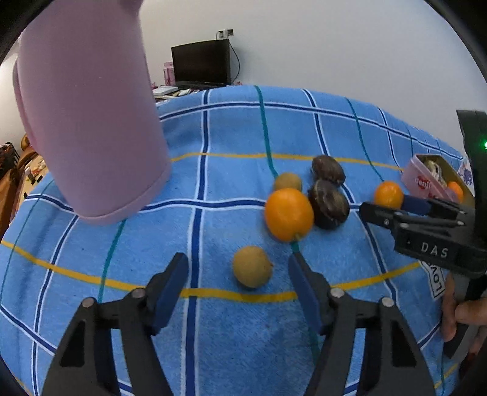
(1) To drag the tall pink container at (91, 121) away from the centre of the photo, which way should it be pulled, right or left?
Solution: left
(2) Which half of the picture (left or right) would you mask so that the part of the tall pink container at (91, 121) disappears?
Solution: left
